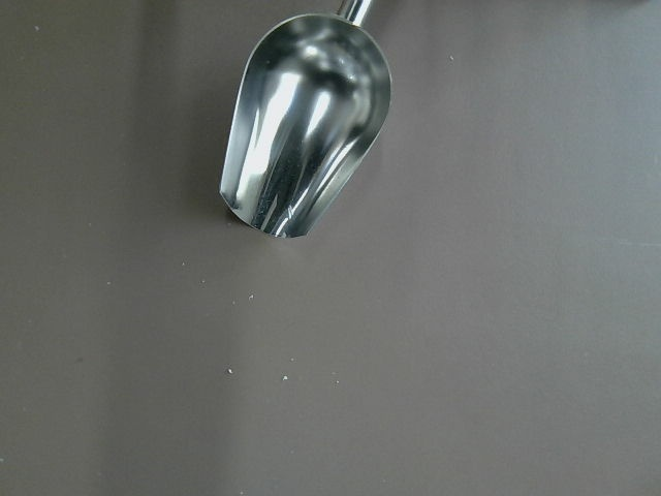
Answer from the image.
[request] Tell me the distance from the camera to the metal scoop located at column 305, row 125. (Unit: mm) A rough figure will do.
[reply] Approximately 320 mm.
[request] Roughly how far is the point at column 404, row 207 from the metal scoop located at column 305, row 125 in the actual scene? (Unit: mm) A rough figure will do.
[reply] Approximately 92 mm.
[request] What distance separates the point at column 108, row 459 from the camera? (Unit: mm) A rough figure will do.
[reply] Approximately 337 mm.
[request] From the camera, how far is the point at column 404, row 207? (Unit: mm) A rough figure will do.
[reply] Approximately 347 mm.
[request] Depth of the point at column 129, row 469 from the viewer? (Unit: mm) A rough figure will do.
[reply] Approximately 337 mm.
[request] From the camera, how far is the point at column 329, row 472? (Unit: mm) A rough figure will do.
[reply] Approximately 342 mm.
